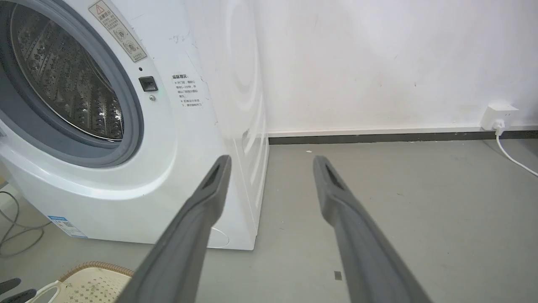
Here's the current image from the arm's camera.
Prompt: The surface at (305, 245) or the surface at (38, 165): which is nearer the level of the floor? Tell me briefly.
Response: The surface at (305, 245) is lower.

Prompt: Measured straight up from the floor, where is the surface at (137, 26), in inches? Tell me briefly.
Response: Its height is 21.8in.

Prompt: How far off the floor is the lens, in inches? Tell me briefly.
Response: The camera is at 22.4in.

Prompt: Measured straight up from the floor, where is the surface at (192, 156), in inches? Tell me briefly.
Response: Its height is 13.9in.

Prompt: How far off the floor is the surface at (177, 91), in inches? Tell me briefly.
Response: Its height is 18.5in.

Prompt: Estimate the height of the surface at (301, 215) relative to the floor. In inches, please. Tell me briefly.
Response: It's 0.0in up.

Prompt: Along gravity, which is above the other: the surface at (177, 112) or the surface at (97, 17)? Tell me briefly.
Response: It's the surface at (97, 17).

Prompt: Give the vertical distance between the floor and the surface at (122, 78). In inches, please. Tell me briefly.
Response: It's 19.2in up.

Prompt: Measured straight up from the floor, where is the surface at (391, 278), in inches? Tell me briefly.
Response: It's 19.8in up.

